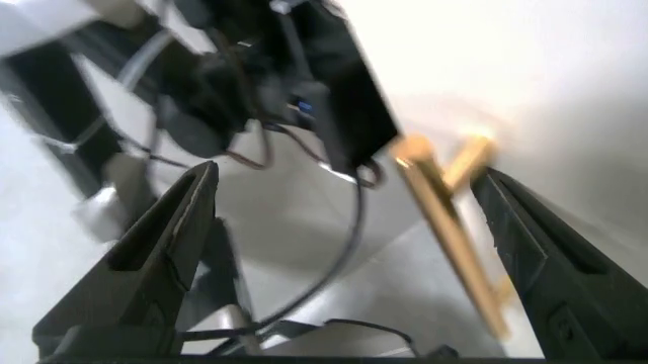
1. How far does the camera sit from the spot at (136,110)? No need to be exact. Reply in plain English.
I'd estimate 588 mm.
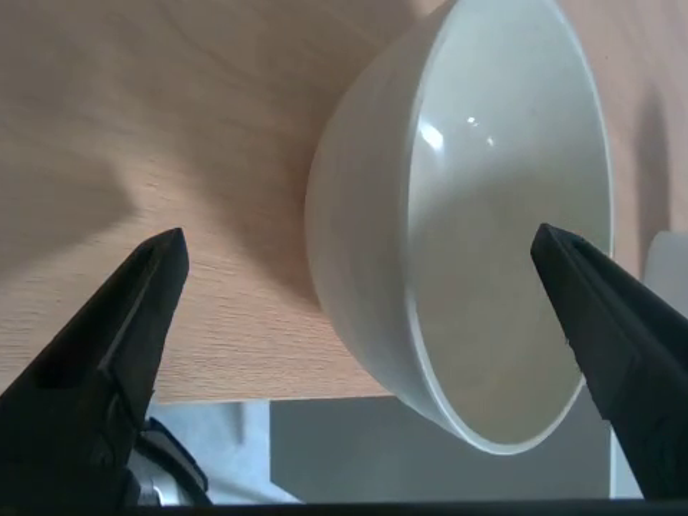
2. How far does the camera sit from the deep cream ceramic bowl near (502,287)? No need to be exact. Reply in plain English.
I'd estimate 201 mm.
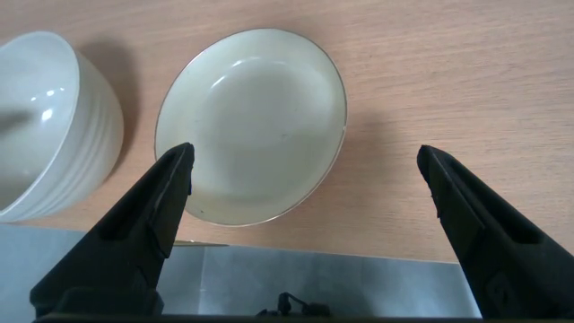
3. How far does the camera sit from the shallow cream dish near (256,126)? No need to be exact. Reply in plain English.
I'd estimate 227 mm.
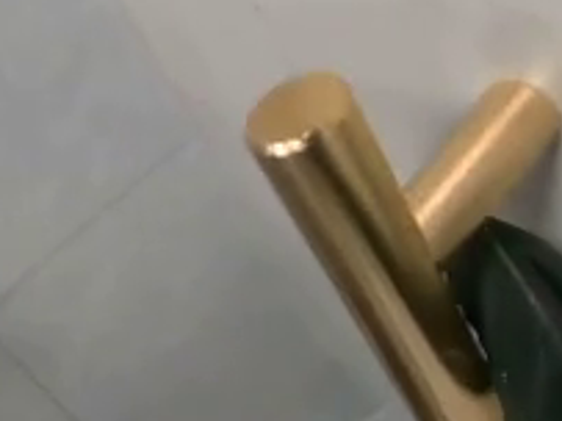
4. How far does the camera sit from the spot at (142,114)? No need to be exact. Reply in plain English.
I'd estimate 660 mm.
